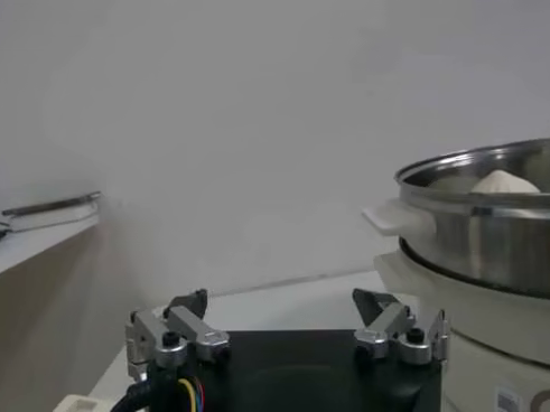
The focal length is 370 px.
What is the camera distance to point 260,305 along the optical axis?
64.9 cm

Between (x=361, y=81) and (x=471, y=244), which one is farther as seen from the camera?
(x=361, y=81)

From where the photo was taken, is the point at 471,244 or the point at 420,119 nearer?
the point at 471,244

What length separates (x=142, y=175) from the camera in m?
0.68

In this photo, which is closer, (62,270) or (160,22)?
(160,22)

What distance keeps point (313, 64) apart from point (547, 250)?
49.2 centimetres

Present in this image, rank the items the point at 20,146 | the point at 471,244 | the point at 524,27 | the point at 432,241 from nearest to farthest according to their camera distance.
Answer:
the point at 471,244 < the point at 432,241 < the point at 524,27 < the point at 20,146

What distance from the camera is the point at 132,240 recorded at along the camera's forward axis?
2.301 ft

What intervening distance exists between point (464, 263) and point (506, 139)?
0.49 m

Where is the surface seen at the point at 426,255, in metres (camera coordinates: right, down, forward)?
(0.125, 0.041, 0.309)

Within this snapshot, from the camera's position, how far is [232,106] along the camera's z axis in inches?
25.58

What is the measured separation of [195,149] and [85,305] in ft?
1.29

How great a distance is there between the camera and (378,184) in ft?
2.21

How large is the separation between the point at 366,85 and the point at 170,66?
0.34 meters

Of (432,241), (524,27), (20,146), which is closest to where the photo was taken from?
(432,241)

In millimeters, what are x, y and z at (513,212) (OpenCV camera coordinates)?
(155, 4, 244)

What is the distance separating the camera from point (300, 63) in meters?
0.63

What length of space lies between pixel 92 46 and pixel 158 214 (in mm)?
318

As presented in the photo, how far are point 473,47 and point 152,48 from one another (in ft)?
1.78

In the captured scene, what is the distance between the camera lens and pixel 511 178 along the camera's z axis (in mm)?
365

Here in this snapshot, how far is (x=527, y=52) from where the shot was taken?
62.5 cm

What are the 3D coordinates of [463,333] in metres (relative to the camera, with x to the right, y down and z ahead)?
(0.150, 0.102, 0.296)

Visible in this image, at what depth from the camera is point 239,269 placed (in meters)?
0.71
